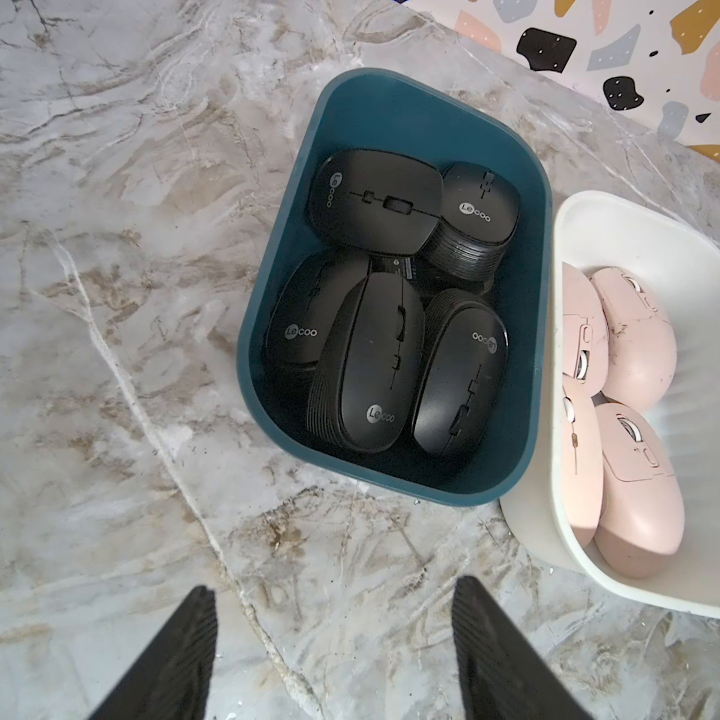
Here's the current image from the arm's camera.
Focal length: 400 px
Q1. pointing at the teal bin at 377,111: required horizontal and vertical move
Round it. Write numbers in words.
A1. One inch right and four inches up

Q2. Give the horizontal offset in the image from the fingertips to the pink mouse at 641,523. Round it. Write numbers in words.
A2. Eight inches right

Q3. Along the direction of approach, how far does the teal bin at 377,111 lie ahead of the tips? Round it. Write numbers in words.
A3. Ten inches

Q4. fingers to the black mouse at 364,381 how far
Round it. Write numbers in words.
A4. Four inches

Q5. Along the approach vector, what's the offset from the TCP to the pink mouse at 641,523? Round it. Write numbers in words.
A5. Five inches

